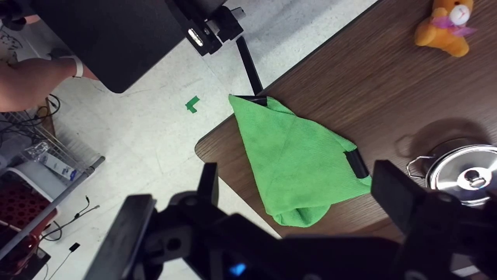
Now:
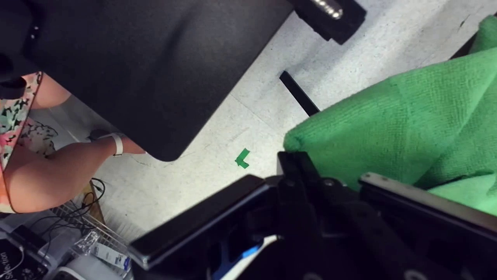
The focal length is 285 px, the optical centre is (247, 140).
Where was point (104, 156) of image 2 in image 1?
[63, 76]
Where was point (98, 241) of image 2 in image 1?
[48, 151]
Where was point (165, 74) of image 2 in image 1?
[121, 42]
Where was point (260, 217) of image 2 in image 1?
on the gripper
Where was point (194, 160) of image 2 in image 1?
[149, 97]
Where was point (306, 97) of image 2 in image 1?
[252, 65]
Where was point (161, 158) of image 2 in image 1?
[112, 91]
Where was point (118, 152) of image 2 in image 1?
[77, 75]
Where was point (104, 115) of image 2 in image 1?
[78, 56]
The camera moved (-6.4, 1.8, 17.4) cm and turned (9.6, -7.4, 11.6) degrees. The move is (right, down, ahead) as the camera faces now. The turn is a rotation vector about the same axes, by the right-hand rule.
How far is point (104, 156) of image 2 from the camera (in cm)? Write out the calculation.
Same point in image 1: (63, 76)
Lens distortion: small
Corrected for the turn = (63, 76) rotated by (-9.6, 7.4, -11.6) degrees = (110, 159)
Parallax in x = 110 - 104 = 6 px, too small to triangulate
Depth by eye ≈ 93.4 cm
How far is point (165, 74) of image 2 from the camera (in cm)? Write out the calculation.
Same point in image 1: (121, 42)
Lens distortion: small
Corrected for the turn = (121, 42) rotated by (-9.6, 7.4, -11.6) degrees = (155, 117)
Parallax in y = 117 - 74 = 43 px
Pixels from centre = 117 - 140 = -23 px
Depth = (focal length * move down - pixels from centre * move ahead) / parallax = (285 * 1.8 - (-23) * 17.4) / 43 = (513 - (-400.2)) / 43 = 913.2 / 43 = 21.2 cm
